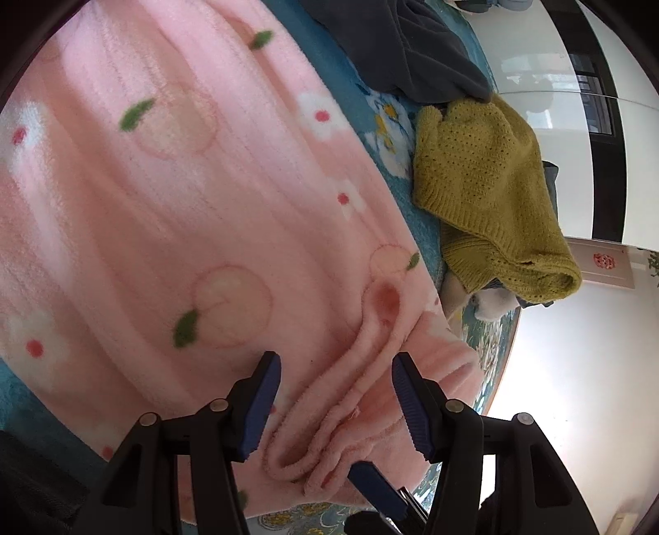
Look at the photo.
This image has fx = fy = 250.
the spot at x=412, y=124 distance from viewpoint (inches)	9.4
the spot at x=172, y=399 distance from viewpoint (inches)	3.7
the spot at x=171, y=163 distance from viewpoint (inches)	3.6
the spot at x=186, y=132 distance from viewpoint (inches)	3.6
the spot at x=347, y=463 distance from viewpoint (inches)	5.0
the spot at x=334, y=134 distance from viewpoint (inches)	5.9
